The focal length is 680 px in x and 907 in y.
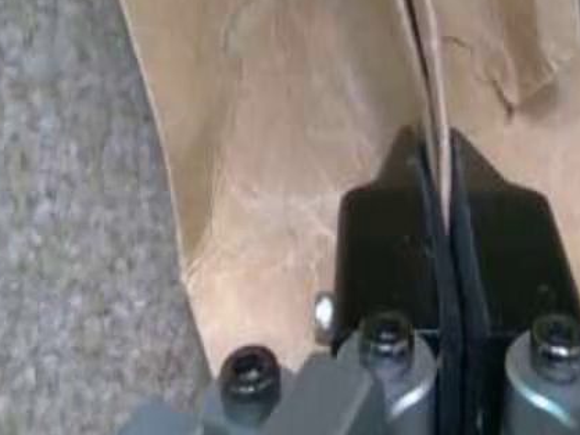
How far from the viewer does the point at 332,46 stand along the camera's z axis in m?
0.143

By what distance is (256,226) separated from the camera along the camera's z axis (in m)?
0.145

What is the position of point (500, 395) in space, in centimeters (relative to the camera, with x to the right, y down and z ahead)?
(3.1, 1.9, 9.7)

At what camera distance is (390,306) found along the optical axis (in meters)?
0.101

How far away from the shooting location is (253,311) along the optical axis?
139 millimetres

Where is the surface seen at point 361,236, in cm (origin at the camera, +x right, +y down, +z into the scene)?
(1.2, 0.2, 11.2)

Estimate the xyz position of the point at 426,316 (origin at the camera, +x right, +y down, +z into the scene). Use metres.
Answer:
(0.020, 0.011, 0.099)

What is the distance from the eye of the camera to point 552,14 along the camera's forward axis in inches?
5.51

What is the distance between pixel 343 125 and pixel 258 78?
0.065 feet

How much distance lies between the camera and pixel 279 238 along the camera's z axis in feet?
0.474

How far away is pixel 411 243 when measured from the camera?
110 millimetres

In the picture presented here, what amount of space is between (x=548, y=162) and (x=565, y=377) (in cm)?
6.4

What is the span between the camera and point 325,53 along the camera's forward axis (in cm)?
14.4

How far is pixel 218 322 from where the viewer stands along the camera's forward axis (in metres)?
0.139

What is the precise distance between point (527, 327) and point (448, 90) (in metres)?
0.056
